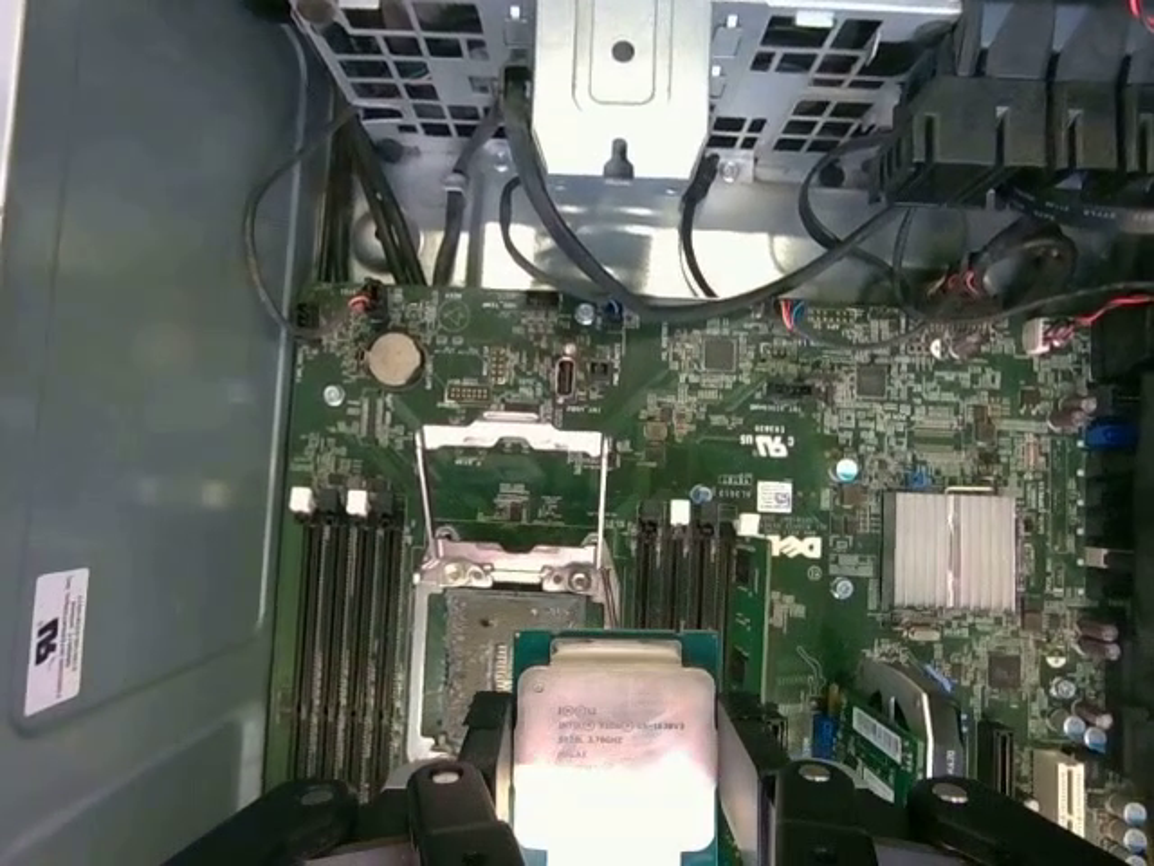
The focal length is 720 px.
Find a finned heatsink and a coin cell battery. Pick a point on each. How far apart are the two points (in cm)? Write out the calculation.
Finned heatsink: at (949, 552), depth ≈ 25.5 cm
Coin cell battery: at (392, 356), depth ≈ 26.7 cm
Offset across the image ≈ 21.5 cm
Depth offset = 26.7 - 25.5 = 1.2 cm
Distance = sqrt(offset across the image^2 + depth offset^2) = sqrt(21.5^2 + 1.2^2) = 21.5 cm
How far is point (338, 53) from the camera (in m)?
0.23
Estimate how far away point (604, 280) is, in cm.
23.6
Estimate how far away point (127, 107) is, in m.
0.17
